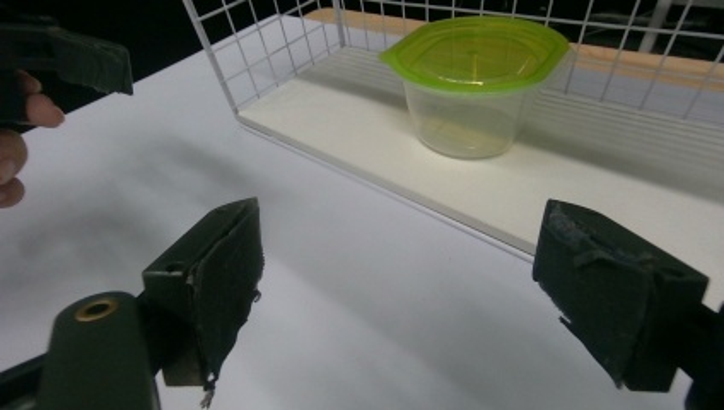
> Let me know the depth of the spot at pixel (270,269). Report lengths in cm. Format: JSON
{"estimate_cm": 23}
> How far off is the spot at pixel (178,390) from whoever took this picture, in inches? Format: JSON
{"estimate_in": 7}
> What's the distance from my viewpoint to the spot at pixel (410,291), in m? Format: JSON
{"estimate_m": 0.20}
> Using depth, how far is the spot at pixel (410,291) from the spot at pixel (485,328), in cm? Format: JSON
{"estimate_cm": 4}
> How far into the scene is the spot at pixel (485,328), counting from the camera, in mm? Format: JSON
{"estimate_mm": 184}
